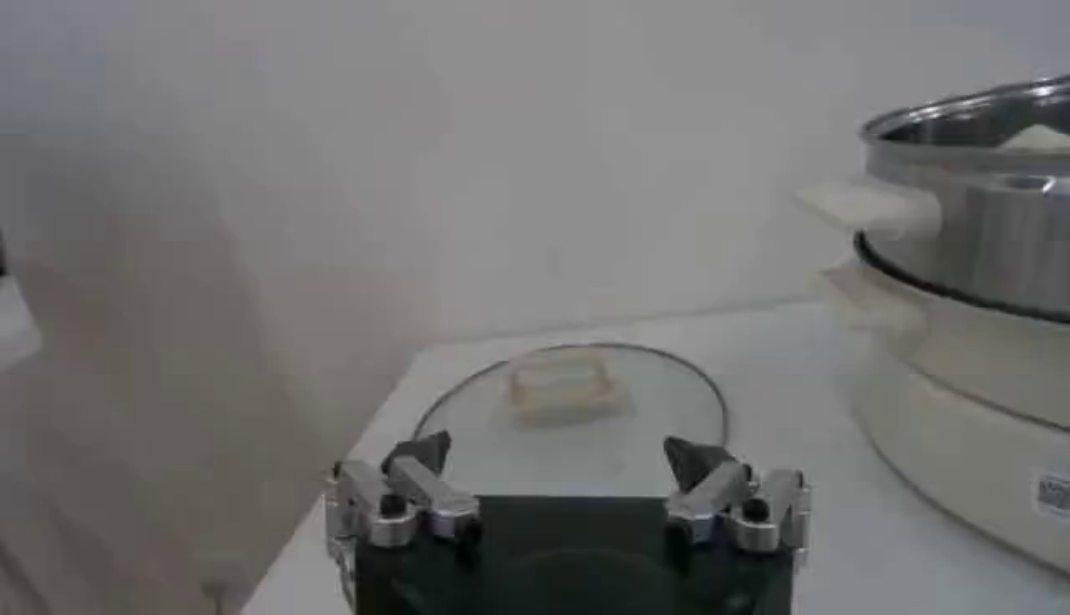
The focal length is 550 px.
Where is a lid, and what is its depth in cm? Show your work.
Pixel: (559, 421)
Edges: (423, 420), (726, 420)
Apparent span = 726 - 423 = 303 px
True span ~ 29.0 cm
Depth = focal length * true span / apparent span = 550 * 29.0 / 303 = 52.6 cm
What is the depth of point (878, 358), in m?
0.364
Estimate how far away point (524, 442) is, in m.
0.494
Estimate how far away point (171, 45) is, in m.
0.624
